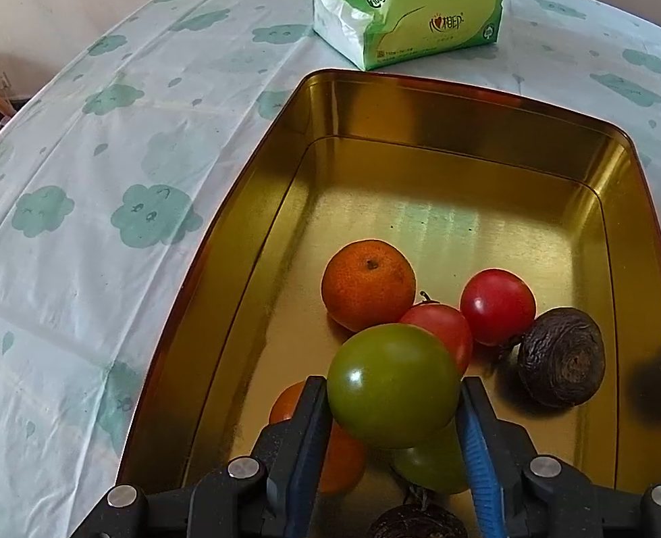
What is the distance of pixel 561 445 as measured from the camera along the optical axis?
5.49 inches

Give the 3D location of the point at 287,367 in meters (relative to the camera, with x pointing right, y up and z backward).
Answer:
(-0.018, -0.041, -0.170)

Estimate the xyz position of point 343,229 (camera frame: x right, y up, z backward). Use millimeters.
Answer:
(6, 20, -206)

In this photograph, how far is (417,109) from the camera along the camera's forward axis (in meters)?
0.207

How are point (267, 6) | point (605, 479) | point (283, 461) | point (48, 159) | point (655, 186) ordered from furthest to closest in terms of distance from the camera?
point (267, 6), point (48, 159), point (655, 186), point (605, 479), point (283, 461)

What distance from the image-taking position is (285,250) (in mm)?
201

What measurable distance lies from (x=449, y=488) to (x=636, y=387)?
90 mm

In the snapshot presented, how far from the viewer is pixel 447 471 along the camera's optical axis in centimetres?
11.5

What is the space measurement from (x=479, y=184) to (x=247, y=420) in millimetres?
168

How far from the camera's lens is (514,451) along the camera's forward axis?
76 millimetres

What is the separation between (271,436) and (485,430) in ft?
0.162

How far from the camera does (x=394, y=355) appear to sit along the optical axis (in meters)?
0.100

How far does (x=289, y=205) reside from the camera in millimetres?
216

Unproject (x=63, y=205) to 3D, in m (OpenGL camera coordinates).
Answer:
(-0.184, 0.044, -0.240)

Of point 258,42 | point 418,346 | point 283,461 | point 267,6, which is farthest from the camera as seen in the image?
point 267,6

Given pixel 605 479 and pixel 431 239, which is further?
pixel 431 239

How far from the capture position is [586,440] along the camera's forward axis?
0.138 meters

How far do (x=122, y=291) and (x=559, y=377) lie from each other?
20.6cm

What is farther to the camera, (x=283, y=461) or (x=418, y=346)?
(x=418, y=346)

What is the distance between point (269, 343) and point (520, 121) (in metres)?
0.166

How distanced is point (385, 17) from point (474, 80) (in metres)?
0.081

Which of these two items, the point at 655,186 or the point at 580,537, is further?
the point at 655,186

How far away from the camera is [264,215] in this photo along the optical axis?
0.196 metres
